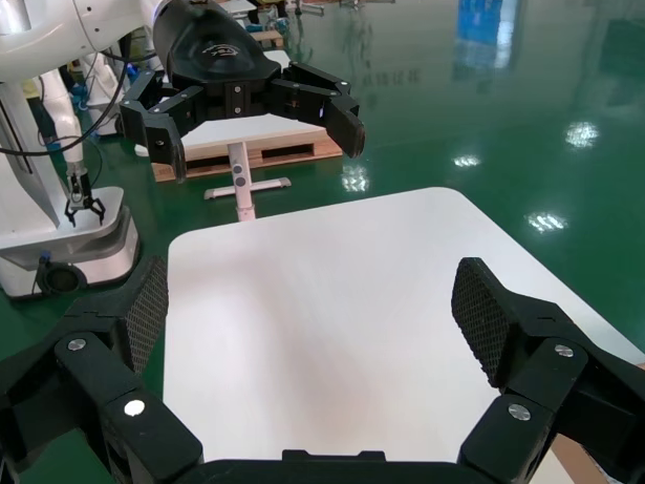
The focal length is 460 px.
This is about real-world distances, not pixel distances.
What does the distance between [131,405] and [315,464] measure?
3.5 centimetres

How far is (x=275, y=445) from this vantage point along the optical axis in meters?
0.47

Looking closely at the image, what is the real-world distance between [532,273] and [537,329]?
66.1cm

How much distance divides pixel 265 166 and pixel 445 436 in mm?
1933

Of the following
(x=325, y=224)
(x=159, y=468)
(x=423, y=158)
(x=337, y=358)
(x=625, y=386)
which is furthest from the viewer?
(x=423, y=158)

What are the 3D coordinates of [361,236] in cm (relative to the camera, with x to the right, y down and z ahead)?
(6.6, -0.9, 80.3)

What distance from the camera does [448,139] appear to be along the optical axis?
92.52 inches

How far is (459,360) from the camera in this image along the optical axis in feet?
1.90

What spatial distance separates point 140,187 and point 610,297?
6.679 feet

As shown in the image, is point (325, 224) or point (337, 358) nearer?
point (337, 358)

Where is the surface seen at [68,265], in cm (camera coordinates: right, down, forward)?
(-91.5, 8.3, 157.5)

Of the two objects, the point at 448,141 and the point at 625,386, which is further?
the point at 448,141

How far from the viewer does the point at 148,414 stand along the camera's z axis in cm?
7.8

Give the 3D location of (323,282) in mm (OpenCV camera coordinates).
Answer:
(0, 62, 695)

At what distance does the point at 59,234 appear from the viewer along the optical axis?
4.921ft

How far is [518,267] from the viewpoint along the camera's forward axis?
73.2 centimetres

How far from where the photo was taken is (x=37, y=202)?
1.42 m

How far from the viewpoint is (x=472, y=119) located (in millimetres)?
2547

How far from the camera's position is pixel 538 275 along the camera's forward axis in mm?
711

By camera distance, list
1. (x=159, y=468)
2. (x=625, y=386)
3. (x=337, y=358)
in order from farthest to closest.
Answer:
(x=337, y=358) > (x=625, y=386) > (x=159, y=468)

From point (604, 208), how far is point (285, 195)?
124.8 centimetres

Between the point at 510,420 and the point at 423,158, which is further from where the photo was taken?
the point at 423,158

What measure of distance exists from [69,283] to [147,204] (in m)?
0.64
